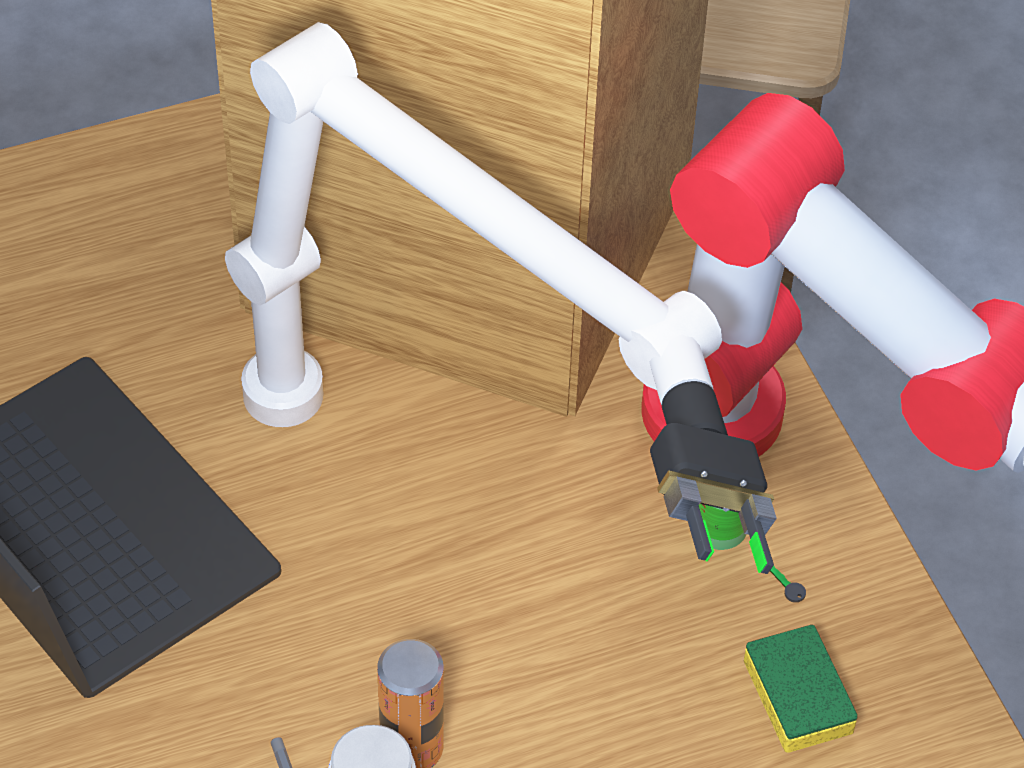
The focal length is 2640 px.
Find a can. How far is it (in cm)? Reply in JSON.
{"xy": [413, 697], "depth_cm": 210.0}
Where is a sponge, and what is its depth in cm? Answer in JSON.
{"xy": [800, 688], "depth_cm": 222.7}
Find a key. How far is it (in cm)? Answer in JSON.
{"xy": [790, 587], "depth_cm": 231.9}
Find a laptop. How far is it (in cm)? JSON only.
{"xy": [111, 531], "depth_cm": 233.0}
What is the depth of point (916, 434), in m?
2.25
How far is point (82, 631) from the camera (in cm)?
226.5
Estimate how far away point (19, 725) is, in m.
2.22
